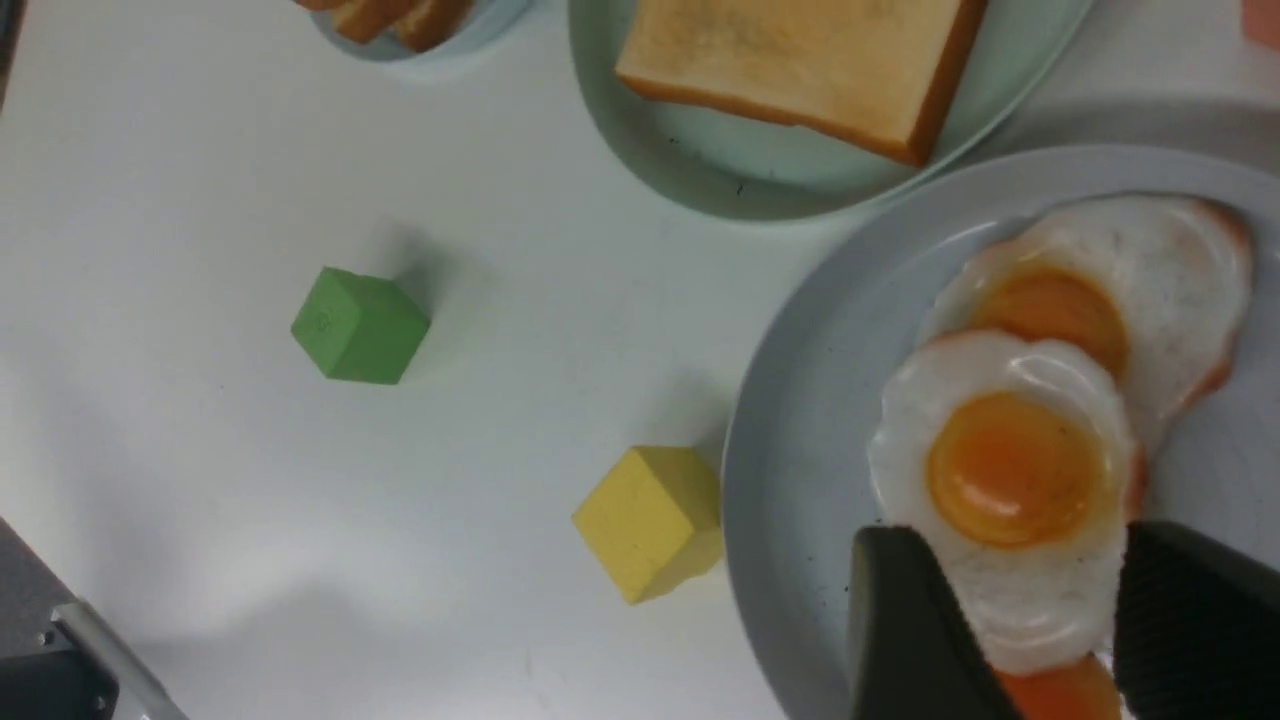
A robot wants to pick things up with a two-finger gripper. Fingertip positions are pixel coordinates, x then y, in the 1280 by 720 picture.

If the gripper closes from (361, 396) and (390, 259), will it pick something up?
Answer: Yes

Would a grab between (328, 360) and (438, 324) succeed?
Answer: Yes

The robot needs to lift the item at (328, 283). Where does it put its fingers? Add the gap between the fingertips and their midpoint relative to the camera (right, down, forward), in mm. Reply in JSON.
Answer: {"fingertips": [[337, 402], [424, 251]], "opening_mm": 82, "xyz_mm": [-121, -21, 394]}

